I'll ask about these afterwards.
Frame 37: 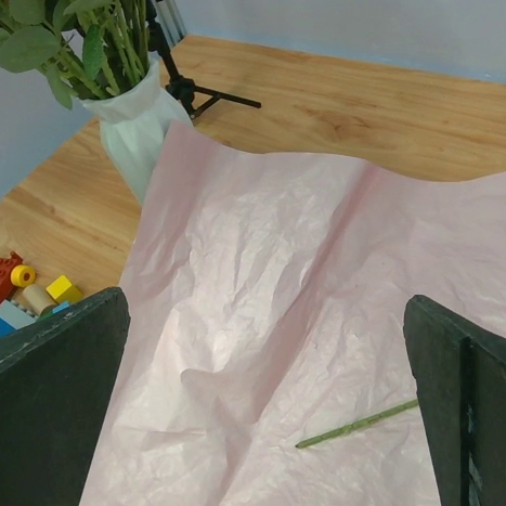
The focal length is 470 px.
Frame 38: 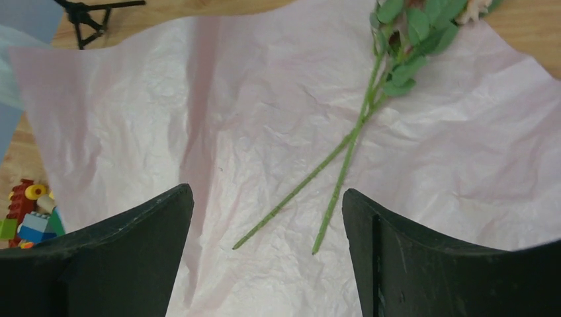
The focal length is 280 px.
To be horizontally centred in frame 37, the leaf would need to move right.
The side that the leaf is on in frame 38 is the right.
